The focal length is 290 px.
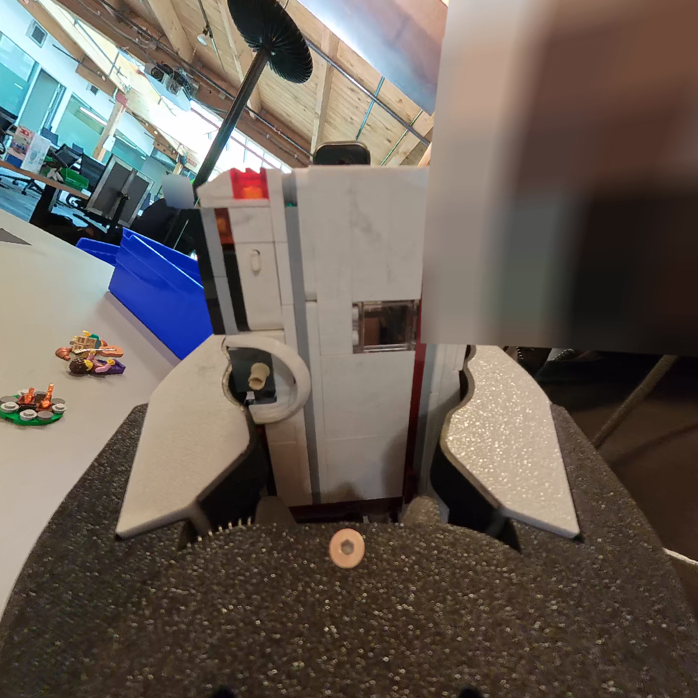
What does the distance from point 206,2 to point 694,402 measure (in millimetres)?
6048

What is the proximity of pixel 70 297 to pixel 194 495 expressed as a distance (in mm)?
478

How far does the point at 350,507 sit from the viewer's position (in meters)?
0.111

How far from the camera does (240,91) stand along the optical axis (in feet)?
4.387

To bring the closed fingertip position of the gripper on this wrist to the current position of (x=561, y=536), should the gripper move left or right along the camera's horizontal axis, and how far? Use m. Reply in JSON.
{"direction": "right", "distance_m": 0.041}

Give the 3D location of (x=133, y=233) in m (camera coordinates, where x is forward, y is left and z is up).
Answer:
(0.469, 0.346, 0.185)

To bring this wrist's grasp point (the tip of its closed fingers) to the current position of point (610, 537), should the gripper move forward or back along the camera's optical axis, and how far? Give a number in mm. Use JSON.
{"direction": "back", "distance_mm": 89}

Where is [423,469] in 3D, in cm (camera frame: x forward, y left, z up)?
(10.7, -2.7, -4.4)

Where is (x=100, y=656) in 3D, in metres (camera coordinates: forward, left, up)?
(0.039, 0.033, -0.041)

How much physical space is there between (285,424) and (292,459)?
0.57 inches

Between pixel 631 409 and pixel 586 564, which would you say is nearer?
pixel 586 564

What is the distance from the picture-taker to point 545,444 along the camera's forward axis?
72mm

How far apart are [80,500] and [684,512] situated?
0.239m

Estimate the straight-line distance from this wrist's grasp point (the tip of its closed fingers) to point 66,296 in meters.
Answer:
0.445

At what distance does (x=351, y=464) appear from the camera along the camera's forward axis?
10.3 cm

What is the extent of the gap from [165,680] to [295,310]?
6.9cm

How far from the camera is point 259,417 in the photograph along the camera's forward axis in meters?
0.091

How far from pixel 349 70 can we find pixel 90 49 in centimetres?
476.7

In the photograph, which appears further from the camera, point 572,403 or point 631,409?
point 572,403

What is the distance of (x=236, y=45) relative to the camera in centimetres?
379.1

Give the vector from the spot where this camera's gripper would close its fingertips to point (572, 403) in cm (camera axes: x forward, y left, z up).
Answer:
(8.9, -17.8, -5.3)

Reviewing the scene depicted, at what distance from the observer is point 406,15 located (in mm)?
1780

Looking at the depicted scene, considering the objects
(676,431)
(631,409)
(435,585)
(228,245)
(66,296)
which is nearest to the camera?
(435,585)

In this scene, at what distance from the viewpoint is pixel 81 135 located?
4.944 metres

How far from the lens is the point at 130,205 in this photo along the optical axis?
1633 mm

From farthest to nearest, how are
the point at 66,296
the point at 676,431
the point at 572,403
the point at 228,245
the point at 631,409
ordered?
the point at 66,296 > the point at 572,403 > the point at 631,409 > the point at 676,431 > the point at 228,245

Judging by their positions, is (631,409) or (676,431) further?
(631,409)
